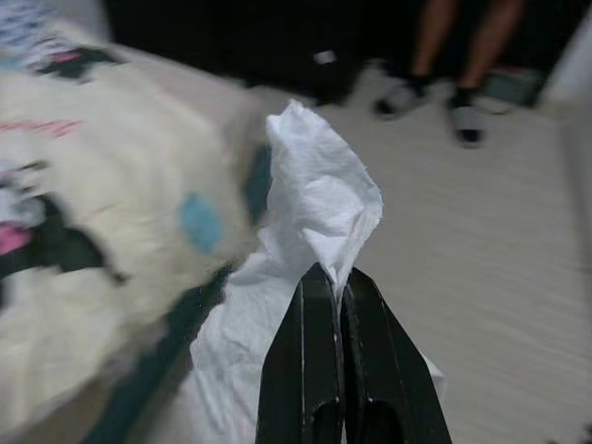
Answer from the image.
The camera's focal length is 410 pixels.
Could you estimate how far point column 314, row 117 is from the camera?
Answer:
Roughly 11.3 centimeters.
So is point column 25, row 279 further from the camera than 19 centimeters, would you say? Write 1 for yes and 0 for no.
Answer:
1
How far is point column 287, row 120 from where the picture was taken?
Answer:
Roughly 11.4 centimeters.
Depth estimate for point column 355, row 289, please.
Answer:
Roughly 8.8 centimeters.
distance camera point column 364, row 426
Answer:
Roughly 7.0 centimeters.
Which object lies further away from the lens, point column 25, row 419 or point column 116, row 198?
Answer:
Point column 116, row 198.
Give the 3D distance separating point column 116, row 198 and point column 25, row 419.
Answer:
Roughly 26.6 centimeters.
